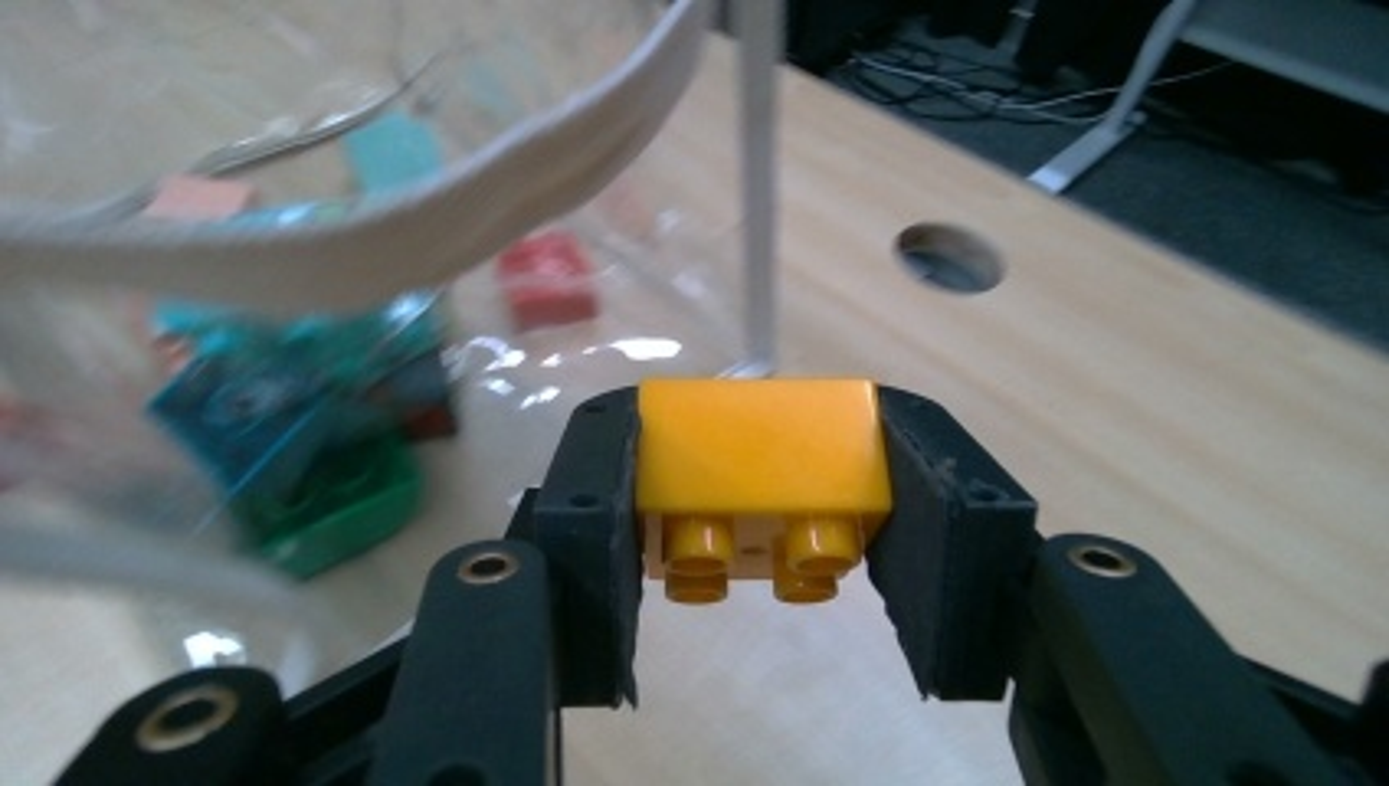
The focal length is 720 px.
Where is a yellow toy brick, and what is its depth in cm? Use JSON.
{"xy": [764, 489], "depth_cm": 8.6}
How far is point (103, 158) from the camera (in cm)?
32.0
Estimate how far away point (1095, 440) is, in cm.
26.1
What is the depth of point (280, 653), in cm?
19.0
